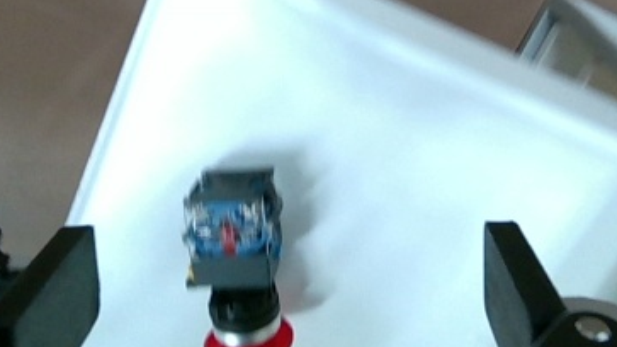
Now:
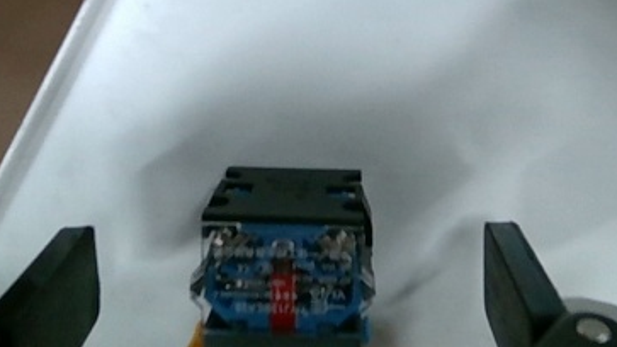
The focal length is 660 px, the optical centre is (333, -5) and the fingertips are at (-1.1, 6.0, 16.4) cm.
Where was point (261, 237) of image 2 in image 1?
[214, 209]
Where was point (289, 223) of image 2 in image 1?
[229, 201]
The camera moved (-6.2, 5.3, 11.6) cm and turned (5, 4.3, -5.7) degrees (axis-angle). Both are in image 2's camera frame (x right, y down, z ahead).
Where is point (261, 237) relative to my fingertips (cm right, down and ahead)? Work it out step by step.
In image 1: (214, 209)
Lens distortion: small
With the camera's turn undone = (214, 209) rotated by (-5, -4.3, 5.7) degrees = (132, 263)
Disparity in x = 132 − 261 = -129 px
Pixels from centre = 132 − 333 = -201 px
Depth = (focal length × move right − pixels from centre × move ahead) ÷ disparity = (660 × (-6.2) − (-201) × 11.6) ÷ (-129) = (-4092 − (-2331.6)) ÷ (-129) = -1760.4 ÷ (-129) = 13.6 cm
Right of the camera = (x − centre x) × depth ÷ focal length = (261 − 333) × 13.6 ÷ 660 = -1.5 cm
Down from the camera = (y − centre y) × depth ÷ focal length = (237 − (-5)) × 13.6 ÷ 660 = 5.0 cm
From the fingertips = (right, down, depth) − fingertips = (-1.5, 5.0, 13.6) − (-1.1, 6.0, 16.4) = (-0.4, -1.0, -2.8) cm
Is that point where the fingertips would close? maybe
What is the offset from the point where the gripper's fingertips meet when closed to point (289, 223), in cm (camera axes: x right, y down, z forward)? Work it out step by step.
In image 1: (229, 201)
Lens distortion: small
With the camera's turn undone = (229, 201) rotated by (-5, -4.3, 5.7) degrees = (149, 255)
Disparity in x = 149 − 289 = -140 px
Pixels from centre = 149 − 333 = -184 px
Depth = (focal length × move right − pixels from centre × move ahead) ÷ disparity = (660 × (-6.2) − (-184) × 11.6) ÷ (-140) = (-4092 − (-2134.4)) ÷ (-140) = -1957.6 ÷ (-140) = 14.0 cm
Right of the camera = (x − centre x) × depth ÷ focal length = (289 − 333) × 14.0 ÷ 660 = -0.9 cm
Down from the camera = (y − centre y) × depth ÷ focal length = (223 − (-5)) × 14.0 ÷ 660 = 4.8 cm
From the fingertips = (right, down, depth) − fingertips = (-0.9, 4.8, 14.0) − (-1.1, 6.0, 16.4) = (0.2, -1.2, -2.4) cm
Is that point where the fingertips would close? maybe
